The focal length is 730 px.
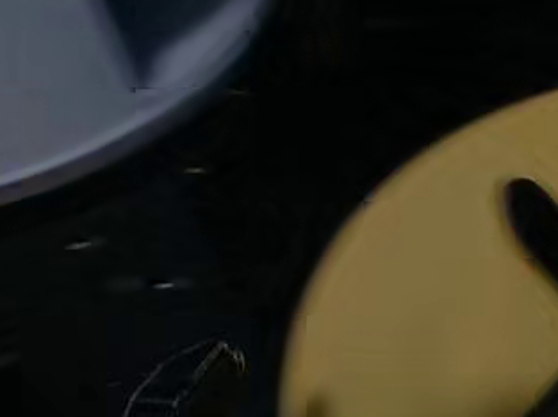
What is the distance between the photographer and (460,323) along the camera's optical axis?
0.633ft

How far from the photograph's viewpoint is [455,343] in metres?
0.188

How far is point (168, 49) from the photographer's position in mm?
326

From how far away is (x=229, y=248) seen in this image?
25.0 cm

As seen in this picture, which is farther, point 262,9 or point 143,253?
point 262,9

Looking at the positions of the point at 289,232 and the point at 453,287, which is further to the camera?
the point at 289,232

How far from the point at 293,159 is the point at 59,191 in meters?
0.095

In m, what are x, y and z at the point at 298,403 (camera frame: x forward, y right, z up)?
(0.177, 0.005, -0.048)

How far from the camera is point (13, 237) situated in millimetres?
285

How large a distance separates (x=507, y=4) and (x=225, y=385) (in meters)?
0.258

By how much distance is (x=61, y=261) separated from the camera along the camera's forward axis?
0.877 ft

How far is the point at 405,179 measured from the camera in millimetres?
228

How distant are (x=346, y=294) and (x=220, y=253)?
62 millimetres

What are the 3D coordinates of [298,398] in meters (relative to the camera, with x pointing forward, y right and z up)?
(0.178, 0.005, -0.047)

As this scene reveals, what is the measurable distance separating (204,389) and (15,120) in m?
0.209

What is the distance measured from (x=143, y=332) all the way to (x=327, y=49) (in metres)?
0.156

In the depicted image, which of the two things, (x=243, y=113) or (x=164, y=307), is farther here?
(x=243, y=113)

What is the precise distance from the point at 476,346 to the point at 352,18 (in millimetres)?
196

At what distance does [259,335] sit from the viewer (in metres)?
0.219

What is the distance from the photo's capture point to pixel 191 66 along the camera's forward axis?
312 mm

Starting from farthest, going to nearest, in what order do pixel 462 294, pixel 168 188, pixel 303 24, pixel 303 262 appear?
pixel 303 24, pixel 168 188, pixel 303 262, pixel 462 294

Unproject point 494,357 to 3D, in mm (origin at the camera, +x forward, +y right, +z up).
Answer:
(183, 56, -39)

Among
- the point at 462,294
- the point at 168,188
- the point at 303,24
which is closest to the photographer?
the point at 462,294
